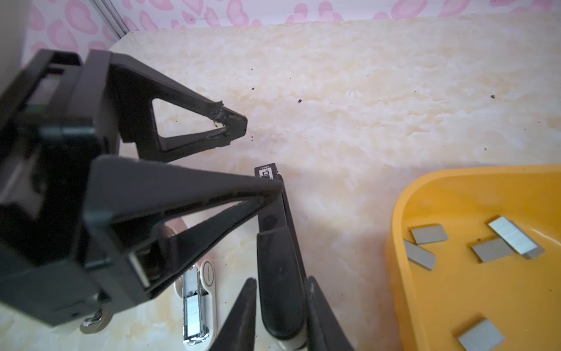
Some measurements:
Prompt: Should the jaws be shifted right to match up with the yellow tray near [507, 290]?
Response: Yes.

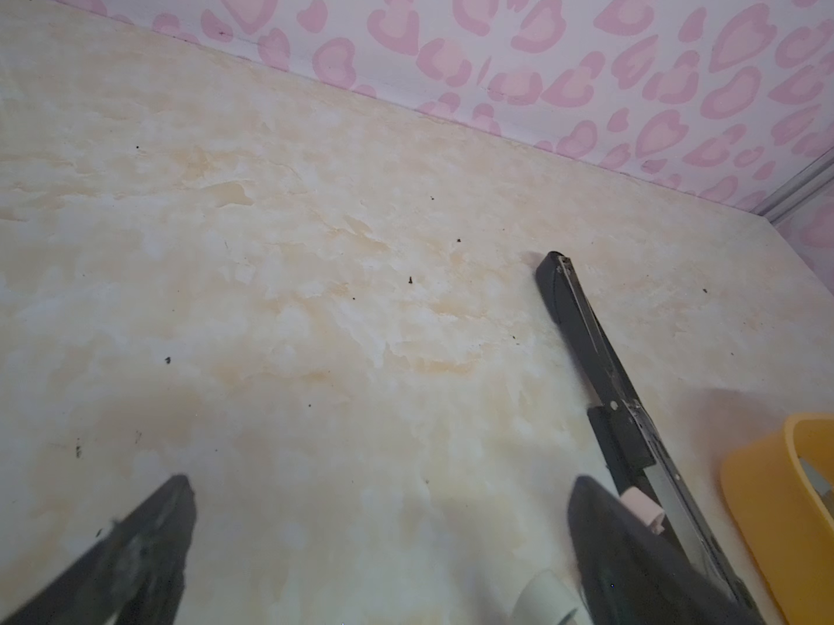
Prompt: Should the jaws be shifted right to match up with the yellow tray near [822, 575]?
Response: Yes.

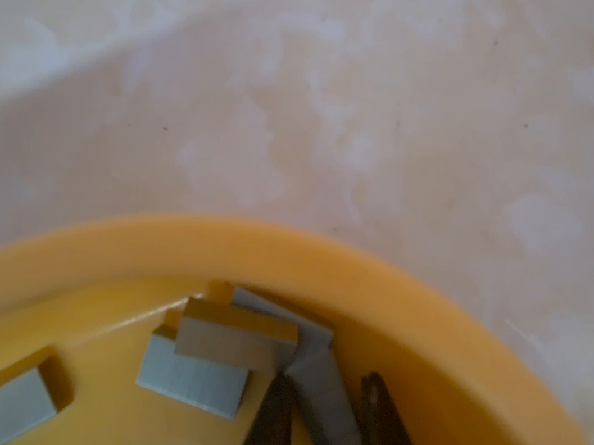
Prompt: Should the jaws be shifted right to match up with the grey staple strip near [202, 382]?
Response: No.

